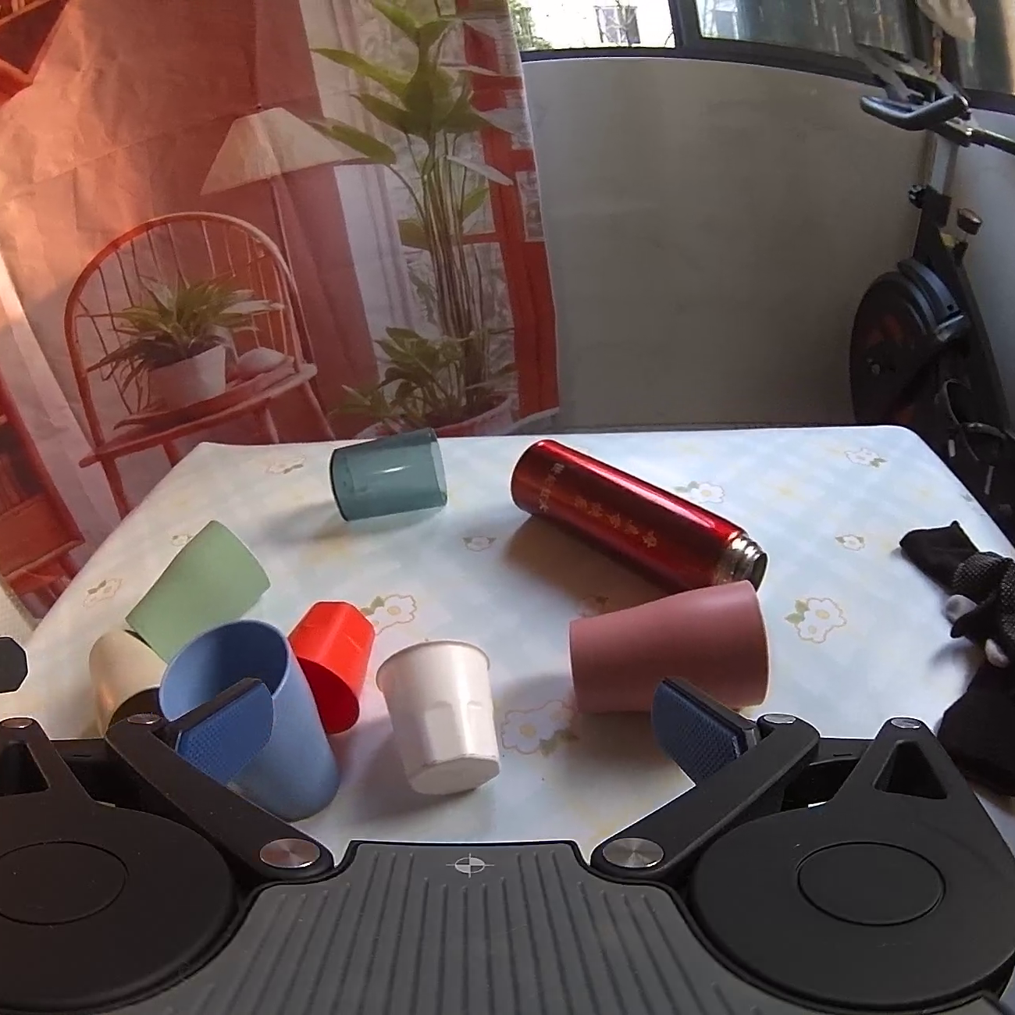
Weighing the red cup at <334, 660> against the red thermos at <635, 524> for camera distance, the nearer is the red cup.
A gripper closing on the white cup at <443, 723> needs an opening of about fifty-three millimetres.
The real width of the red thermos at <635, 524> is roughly fifty-five millimetres.
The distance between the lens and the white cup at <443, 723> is two hundred seventy-six millimetres.
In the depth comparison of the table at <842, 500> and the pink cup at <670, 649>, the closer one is the pink cup.
